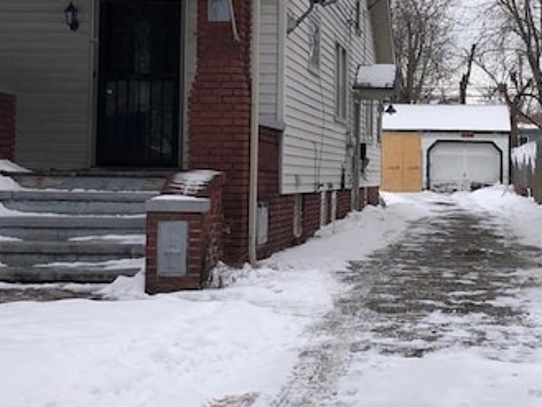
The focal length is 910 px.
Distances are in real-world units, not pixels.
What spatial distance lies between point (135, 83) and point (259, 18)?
194 cm

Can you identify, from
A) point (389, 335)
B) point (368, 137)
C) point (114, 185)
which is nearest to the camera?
point (389, 335)

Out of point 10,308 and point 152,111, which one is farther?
point 152,111

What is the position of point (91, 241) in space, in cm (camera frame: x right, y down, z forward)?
(-173, 36, 907)

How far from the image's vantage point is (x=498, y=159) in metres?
40.6

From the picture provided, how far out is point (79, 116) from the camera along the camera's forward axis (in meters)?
11.6

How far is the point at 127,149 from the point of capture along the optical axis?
11590 millimetres

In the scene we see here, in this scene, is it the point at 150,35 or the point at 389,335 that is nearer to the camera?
the point at 389,335

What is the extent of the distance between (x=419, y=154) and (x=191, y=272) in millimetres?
32688

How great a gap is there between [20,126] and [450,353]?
7.36 meters

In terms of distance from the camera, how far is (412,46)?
5484 cm

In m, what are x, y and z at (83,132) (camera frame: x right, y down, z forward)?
(-2.32, -0.89, 11.56)

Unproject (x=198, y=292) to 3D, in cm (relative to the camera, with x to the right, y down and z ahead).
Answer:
(-62, 77, 807)

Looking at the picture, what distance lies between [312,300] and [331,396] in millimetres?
2885

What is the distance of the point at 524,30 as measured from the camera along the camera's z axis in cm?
3113

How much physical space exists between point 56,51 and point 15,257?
136 inches

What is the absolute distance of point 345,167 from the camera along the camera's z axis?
17.8 metres

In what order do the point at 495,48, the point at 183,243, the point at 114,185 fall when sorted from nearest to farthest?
the point at 183,243 → the point at 114,185 → the point at 495,48

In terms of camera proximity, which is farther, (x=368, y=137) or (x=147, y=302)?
(x=368, y=137)

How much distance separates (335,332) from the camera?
6.95 m

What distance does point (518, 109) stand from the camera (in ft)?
143

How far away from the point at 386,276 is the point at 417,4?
156 feet

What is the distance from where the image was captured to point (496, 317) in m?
7.45
